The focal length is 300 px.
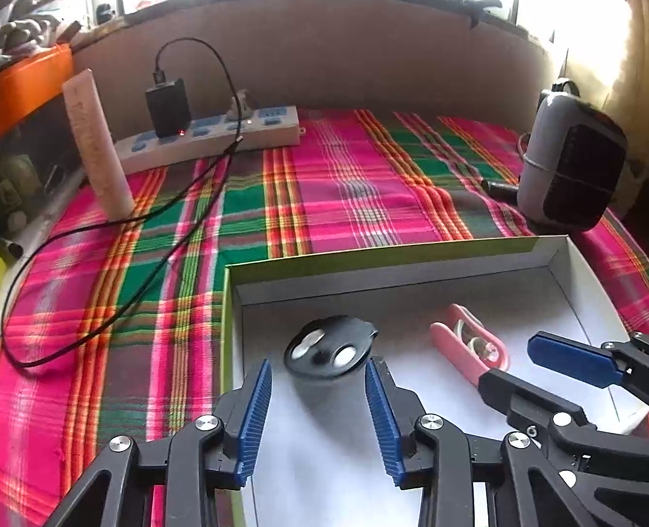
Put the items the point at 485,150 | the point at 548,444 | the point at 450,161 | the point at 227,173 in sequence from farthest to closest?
the point at 485,150 → the point at 450,161 → the point at 227,173 → the point at 548,444

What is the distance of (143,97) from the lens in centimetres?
35.7

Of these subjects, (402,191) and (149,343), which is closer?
(149,343)

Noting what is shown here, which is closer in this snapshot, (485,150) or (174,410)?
(174,410)

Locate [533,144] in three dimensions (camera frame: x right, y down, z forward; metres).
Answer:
(0.181, -0.107, 0.197)

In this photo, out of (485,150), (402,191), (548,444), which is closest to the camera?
(548,444)

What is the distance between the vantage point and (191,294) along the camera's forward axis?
176 mm

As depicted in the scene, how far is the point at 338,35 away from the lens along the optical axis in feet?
1.185

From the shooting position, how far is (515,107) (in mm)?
465

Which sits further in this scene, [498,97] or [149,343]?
[498,97]

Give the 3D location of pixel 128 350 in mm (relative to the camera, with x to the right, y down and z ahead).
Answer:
(-119, 50, 148)

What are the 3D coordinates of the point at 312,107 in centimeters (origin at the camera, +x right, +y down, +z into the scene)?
(-1.7, -24.6, 42.5)

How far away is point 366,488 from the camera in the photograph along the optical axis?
10.4 cm

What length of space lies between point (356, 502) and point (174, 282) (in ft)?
0.557

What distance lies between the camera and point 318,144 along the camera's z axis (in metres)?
0.318

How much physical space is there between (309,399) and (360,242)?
0.114 m

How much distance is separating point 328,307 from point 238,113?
0.895 feet

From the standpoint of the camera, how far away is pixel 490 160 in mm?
324

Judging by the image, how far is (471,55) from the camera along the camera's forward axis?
0.395m

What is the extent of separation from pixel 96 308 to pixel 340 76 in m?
0.450

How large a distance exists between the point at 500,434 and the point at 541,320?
0.294ft

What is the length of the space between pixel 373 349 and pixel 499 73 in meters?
0.587

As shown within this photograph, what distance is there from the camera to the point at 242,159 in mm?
294
